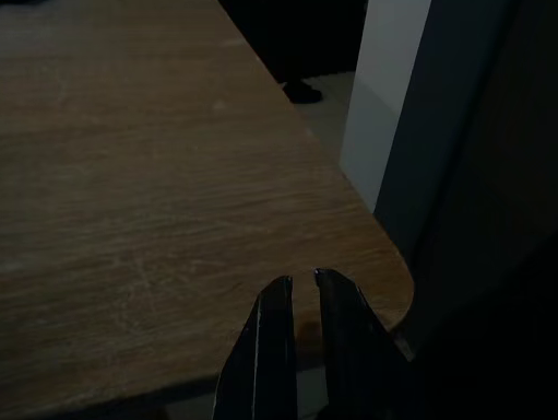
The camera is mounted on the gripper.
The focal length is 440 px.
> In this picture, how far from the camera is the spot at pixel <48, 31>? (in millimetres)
325 mm.
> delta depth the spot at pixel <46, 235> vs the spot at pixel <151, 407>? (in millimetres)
35 mm.
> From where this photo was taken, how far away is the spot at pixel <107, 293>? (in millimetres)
129 mm.
